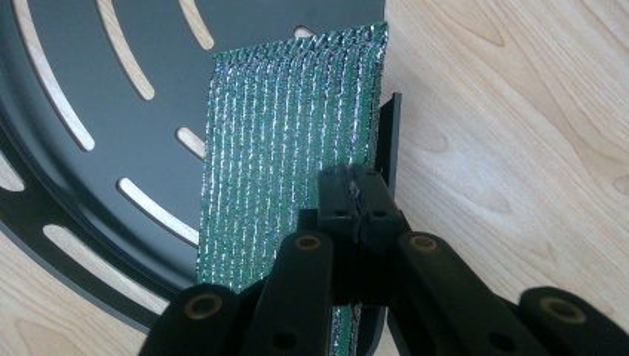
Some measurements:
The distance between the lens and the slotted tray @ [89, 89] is 0.164 m.
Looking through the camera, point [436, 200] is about 0.176 m away.
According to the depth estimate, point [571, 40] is 0.177 m from the camera.
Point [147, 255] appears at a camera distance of 0.167 m.
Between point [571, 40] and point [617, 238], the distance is 0.114 m.
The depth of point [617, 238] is 0.181 m.
